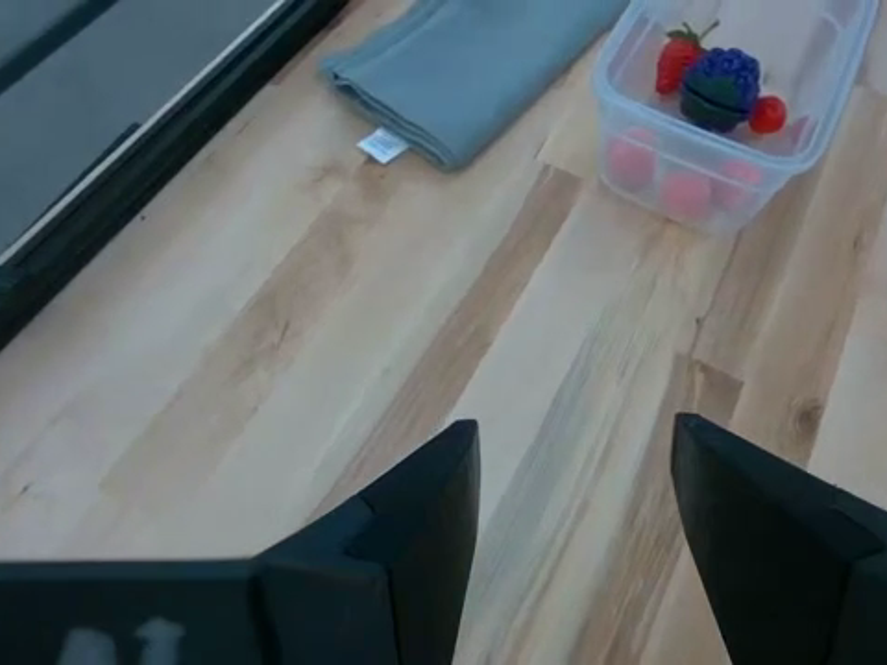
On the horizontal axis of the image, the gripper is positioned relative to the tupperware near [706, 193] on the left.
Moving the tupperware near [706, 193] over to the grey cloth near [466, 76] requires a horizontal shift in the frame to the left.
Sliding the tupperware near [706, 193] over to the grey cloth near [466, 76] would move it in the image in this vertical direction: up.
